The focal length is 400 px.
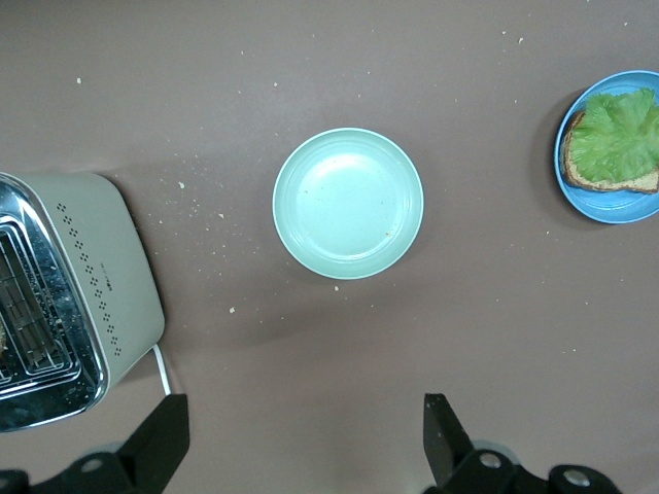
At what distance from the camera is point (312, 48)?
506 millimetres

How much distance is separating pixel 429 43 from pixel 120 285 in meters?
0.481

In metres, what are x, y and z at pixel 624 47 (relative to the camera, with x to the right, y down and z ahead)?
(0.387, -0.271, 0.526)

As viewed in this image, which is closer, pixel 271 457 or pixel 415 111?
pixel 415 111

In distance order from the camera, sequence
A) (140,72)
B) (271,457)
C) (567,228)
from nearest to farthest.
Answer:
(140,72) → (567,228) → (271,457)

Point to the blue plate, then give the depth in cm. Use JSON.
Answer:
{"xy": [611, 212], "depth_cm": 55.3}

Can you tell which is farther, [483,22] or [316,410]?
[316,410]

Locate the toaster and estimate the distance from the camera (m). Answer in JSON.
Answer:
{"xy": [103, 268], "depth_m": 0.424}

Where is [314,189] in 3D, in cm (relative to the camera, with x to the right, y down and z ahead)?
(-2.4, -8.2, 53.5)

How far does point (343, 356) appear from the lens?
1.929ft

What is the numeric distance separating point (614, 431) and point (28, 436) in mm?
905

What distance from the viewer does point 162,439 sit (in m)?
0.127

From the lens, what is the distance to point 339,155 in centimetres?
52.6

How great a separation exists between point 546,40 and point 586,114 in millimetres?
111

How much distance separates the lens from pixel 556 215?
22.19 inches

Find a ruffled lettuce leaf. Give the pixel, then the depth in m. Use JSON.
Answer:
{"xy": [617, 140], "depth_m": 0.515}

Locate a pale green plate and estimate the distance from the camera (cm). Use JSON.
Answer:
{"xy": [347, 204], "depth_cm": 54.1}

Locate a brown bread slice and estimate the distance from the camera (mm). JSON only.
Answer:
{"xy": [609, 182], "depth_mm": 532}

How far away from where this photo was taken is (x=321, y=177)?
0.532m

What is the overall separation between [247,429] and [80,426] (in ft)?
0.809

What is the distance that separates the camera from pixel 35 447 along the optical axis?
592mm

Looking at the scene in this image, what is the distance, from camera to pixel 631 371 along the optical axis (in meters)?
0.616
